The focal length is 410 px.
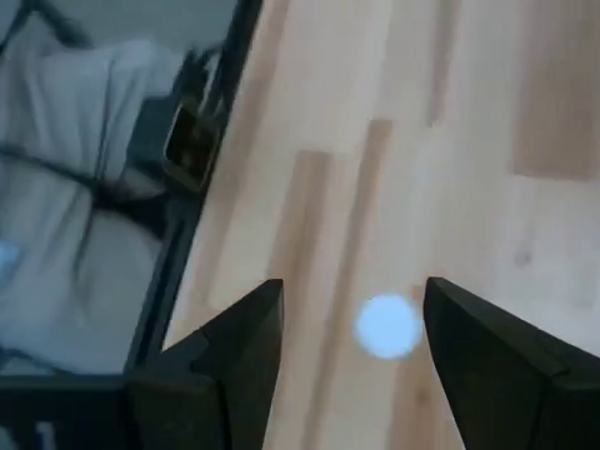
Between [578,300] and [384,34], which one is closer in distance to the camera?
[578,300]

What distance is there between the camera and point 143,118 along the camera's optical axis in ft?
0.77

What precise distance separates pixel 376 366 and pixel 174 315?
0.13 metres

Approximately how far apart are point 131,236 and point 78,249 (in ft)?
0.21

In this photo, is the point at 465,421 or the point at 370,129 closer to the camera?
the point at 465,421

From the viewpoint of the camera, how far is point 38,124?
52.4 cm

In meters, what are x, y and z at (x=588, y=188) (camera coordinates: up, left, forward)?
(0.021, -0.163, 0.220)

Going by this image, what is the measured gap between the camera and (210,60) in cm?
29.9

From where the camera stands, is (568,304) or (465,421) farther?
(568,304)

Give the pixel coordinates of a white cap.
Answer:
[389, 325]

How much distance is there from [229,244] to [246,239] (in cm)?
1.2

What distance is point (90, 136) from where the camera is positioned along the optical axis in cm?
54.2

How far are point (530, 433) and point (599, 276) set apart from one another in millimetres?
193

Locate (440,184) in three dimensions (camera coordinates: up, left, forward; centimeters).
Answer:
(2.4, -8.5, 24.0)

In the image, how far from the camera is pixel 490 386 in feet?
0.23

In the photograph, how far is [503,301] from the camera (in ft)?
0.71

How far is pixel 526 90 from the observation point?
24.3 cm

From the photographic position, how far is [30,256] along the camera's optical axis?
1.608 feet
